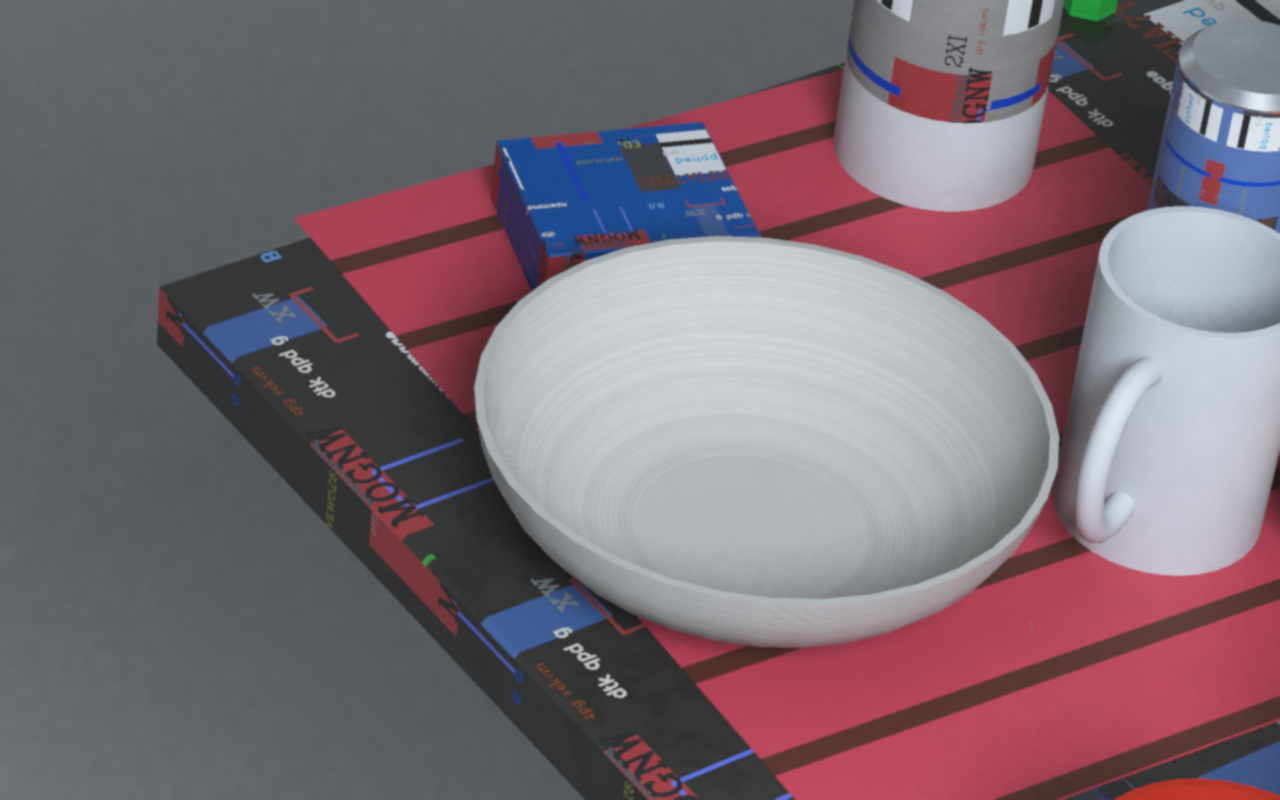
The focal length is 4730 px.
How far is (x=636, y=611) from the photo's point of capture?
4.967ft

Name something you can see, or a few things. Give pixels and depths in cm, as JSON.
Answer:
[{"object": "mug", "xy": [1175, 393], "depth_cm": 155.3}]

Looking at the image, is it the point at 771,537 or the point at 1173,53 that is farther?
the point at 1173,53

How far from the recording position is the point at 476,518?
5.210 feet

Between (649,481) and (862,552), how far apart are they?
0.077 meters

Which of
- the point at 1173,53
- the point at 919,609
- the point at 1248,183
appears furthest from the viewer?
the point at 1173,53

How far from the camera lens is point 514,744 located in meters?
2.797

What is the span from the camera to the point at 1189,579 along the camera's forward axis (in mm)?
1599

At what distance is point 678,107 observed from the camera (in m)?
3.330

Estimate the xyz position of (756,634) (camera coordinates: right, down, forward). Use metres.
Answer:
(0.037, 0.074, 1.500)

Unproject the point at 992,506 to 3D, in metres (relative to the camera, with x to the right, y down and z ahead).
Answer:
(0.118, 0.036, 1.581)

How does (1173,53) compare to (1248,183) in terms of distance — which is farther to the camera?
(1173,53)

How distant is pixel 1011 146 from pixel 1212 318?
0.155m

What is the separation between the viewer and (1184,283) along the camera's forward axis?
5.283 ft

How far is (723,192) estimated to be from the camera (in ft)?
5.581

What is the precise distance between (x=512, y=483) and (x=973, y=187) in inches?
11.87

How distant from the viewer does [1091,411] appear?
5.188 feet

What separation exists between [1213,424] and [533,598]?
0.231m
